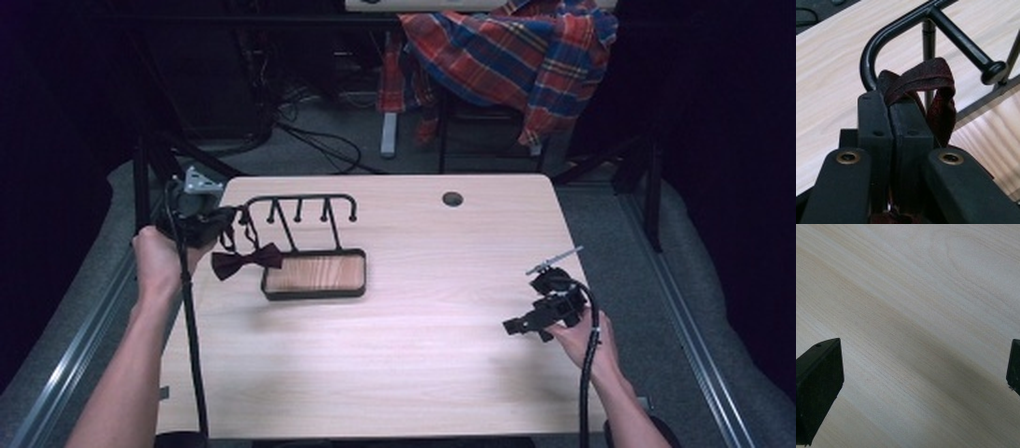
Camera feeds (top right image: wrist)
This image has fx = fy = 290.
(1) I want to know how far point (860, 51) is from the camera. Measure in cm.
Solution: around 39 centimeters
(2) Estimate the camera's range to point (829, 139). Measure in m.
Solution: around 0.33 meters
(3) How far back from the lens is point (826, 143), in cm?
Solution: around 33 centimeters
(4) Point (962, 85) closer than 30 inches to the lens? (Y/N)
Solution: Y
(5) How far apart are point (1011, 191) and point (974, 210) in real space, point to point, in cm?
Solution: around 24 centimeters
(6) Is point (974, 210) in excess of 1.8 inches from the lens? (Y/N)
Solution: Y
